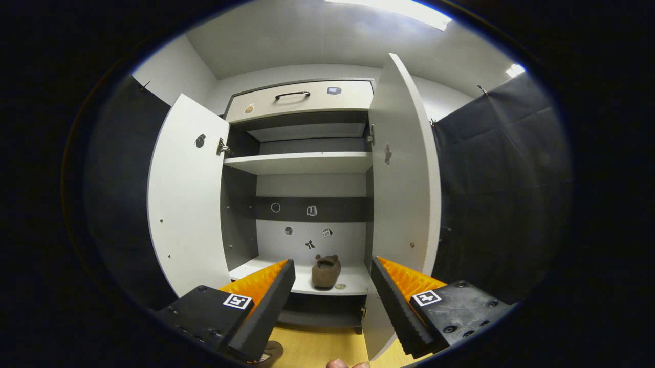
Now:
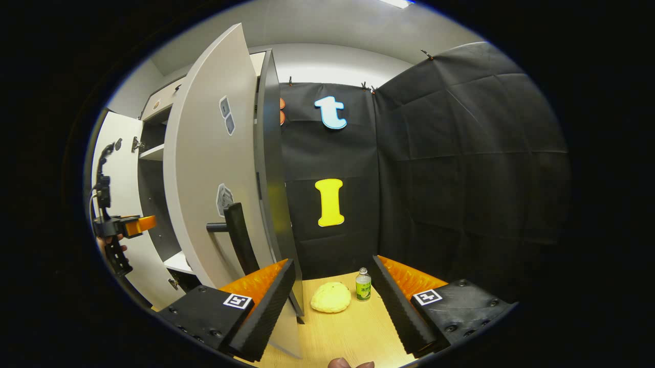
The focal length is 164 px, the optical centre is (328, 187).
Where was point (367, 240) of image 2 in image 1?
hidden
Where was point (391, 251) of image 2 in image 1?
[437, 277]
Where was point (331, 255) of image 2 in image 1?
hidden
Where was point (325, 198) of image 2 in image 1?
hidden
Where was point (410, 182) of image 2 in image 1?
[465, 213]
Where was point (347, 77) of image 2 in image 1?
hidden
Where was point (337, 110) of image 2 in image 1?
hidden
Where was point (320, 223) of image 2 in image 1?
hidden
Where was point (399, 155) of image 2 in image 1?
[458, 188]
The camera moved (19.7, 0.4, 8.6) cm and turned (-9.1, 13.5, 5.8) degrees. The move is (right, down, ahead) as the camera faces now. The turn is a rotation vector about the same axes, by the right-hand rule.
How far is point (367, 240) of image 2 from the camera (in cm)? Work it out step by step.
In image 1: hidden, so can't triangulate
Depth ≈ 113.0 cm
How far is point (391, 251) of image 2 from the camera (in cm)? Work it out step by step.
In image 1: (437, 277)
Lens distortion: too large to triangulate
Depth ≈ 103.5 cm
